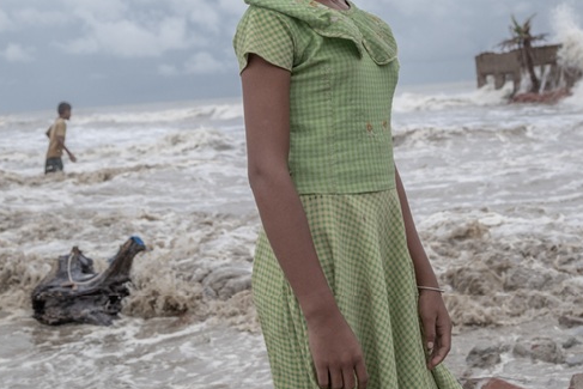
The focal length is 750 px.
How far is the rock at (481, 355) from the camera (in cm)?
329.1
